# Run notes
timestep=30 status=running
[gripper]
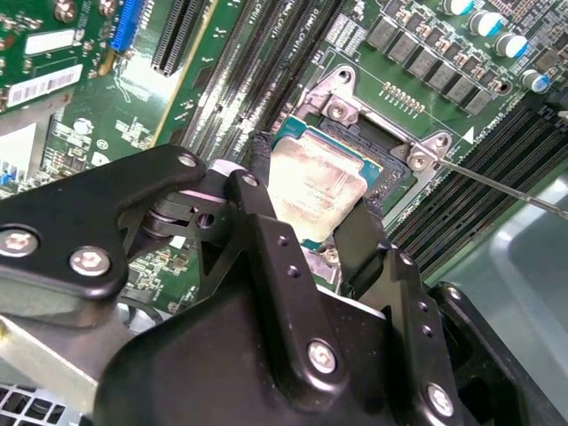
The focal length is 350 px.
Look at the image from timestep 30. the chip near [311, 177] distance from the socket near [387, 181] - 5cm
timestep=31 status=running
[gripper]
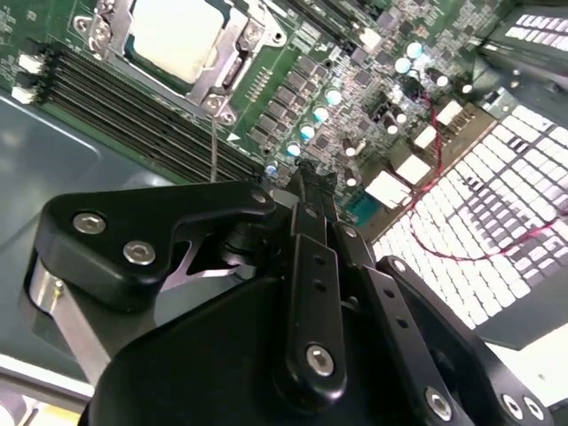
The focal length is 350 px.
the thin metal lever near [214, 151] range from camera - 23cm
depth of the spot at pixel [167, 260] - 7cm
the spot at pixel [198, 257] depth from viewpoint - 11cm
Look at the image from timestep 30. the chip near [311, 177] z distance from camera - 14cm
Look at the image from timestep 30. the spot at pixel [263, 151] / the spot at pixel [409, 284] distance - 7cm
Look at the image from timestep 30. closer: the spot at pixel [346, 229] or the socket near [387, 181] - The spot at pixel [346, 229]
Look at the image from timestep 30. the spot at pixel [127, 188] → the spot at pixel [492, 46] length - 15cm
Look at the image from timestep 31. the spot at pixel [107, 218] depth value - 8cm
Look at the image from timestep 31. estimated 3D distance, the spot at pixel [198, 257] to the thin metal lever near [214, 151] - 13cm
